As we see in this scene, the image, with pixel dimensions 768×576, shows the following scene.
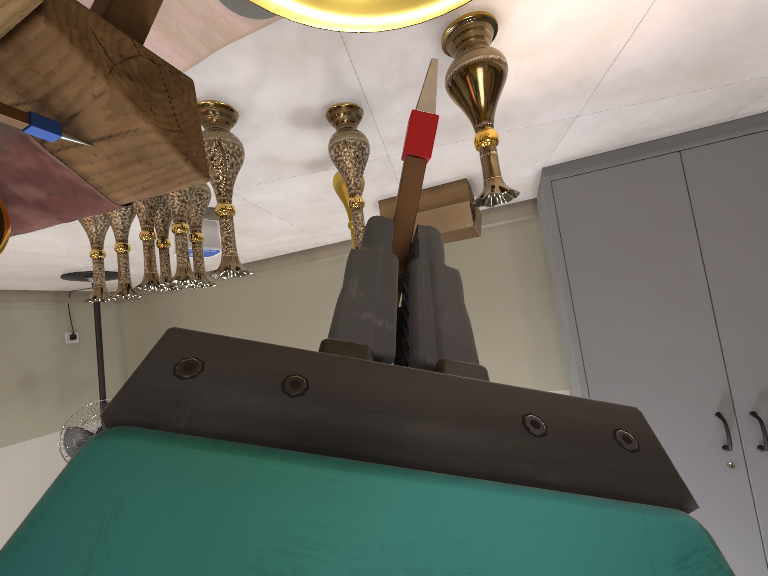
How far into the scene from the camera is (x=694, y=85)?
97.2cm

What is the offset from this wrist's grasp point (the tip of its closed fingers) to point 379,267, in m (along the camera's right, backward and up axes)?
(-0.008, 0.041, -0.010)

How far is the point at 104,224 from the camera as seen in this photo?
1.048 metres

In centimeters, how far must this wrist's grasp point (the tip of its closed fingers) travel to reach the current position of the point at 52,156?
32.3

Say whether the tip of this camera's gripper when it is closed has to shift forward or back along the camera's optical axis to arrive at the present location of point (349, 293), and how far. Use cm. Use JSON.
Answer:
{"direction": "back", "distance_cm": 5.4}

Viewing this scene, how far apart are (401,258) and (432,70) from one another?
0.079m

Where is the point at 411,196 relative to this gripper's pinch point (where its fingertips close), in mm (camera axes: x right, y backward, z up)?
(5, 5, 22)

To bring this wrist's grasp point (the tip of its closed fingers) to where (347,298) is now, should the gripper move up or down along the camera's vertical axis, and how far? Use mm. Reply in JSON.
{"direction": "down", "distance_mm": 19}

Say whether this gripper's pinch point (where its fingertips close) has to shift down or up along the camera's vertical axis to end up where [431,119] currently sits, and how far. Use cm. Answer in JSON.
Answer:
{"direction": "up", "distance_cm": 5.2}

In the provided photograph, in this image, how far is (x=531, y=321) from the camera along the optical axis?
6.111 ft

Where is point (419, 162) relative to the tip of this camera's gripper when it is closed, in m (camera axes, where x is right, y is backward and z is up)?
(0.009, 0.006, 0.036)

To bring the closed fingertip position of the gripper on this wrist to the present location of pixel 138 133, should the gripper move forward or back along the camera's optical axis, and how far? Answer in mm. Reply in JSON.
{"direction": "forward", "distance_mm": 125}

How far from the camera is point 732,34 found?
2.571 feet

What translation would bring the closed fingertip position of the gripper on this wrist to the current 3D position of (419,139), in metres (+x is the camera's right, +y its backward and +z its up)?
(0.008, 0.007, 0.044)

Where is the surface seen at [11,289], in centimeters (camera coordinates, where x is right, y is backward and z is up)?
(-247.4, -235.7, -1.0)

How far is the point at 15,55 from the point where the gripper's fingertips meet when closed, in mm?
292

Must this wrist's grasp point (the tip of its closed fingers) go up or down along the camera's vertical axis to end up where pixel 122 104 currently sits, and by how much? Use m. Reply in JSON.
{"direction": "up", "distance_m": 0.118}

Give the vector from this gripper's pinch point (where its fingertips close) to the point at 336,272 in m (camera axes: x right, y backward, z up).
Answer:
(-0.311, -2.124, 0.083)
